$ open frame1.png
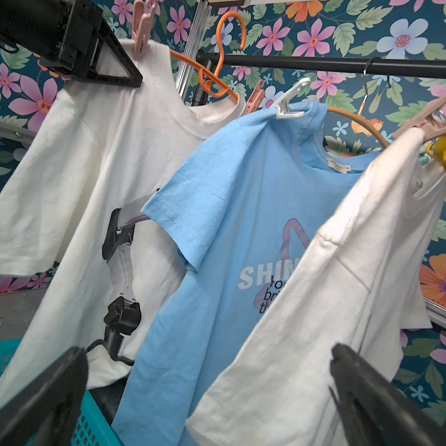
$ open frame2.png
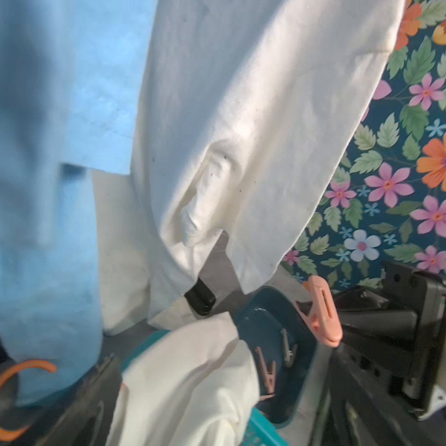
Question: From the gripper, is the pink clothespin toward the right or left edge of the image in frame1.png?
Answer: Left.

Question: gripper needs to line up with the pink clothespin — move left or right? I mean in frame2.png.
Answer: Right.

